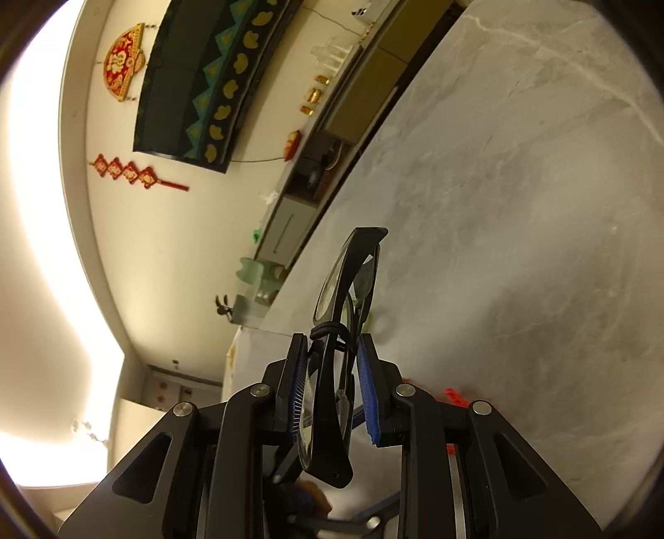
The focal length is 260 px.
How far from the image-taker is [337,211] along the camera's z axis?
494 mm

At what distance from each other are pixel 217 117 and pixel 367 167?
1.43 metres

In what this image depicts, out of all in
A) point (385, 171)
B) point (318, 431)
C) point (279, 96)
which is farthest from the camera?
point (279, 96)

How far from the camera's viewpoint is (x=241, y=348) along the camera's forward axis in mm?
418

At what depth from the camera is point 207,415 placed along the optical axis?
0.07 metres

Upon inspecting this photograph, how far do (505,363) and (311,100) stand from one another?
1683 mm

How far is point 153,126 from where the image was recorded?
1.24 metres

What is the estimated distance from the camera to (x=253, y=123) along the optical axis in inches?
57.60

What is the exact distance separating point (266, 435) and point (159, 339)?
4779mm

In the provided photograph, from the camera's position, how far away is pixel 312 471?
0.09m

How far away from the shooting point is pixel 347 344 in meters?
0.12

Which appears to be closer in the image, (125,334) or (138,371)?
(125,334)

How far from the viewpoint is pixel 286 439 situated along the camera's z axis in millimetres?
67

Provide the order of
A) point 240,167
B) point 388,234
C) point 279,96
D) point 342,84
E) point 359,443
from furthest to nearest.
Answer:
point 240,167 → point 279,96 → point 342,84 → point 388,234 → point 359,443

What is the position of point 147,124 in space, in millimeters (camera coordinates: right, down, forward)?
(-1261, -1049, 1216)

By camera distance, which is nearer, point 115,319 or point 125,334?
point 115,319

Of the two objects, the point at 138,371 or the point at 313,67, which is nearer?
the point at 313,67

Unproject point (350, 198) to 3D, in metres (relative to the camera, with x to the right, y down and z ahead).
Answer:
(0.040, -0.138, 0.451)

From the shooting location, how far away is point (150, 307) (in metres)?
2.95

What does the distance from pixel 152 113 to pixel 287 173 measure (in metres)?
1.10

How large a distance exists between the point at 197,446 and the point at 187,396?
6421 millimetres

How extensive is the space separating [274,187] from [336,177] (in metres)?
0.59

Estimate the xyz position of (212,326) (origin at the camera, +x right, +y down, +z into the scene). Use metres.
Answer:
(-1.620, 0.721, 3.281)
